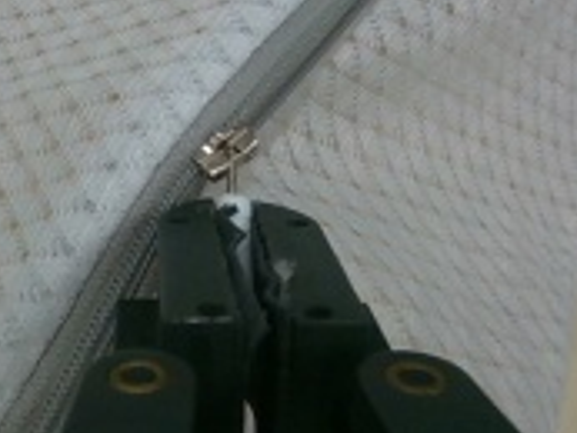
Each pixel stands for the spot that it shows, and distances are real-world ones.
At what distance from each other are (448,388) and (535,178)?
0.12 m

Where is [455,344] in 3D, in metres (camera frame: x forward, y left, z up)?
(0.163, -0.035, -0.028)

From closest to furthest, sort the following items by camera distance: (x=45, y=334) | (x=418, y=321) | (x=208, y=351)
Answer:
1. (x=208, y=351)
2. (x=45, y=334)
3. (x=418, y=321)

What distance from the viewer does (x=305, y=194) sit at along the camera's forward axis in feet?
0.49

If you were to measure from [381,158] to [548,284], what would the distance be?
1.97 inches

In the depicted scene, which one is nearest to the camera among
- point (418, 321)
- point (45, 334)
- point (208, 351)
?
point (208, 351)

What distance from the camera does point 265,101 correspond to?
0.14 m

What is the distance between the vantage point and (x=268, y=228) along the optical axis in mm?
103

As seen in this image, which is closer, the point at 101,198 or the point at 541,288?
the point at 101,198

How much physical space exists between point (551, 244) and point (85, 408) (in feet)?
0.47

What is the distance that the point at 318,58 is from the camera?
15.7cm

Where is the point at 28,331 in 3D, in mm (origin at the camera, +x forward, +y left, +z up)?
(106, 40, -18)

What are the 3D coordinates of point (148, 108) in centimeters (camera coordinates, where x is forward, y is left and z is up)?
(12.4, 2.4, 1.9)

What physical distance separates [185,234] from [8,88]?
2.37 inches

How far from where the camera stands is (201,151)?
0.417 ft

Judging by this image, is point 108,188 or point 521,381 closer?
point 108,188

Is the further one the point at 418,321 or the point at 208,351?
the point at 418,321

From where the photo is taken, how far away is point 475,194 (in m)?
0.18

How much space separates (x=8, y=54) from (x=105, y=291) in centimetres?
5.9

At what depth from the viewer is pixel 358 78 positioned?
16.4 centimetres

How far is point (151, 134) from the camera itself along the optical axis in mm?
120

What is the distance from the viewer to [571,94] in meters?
0.19
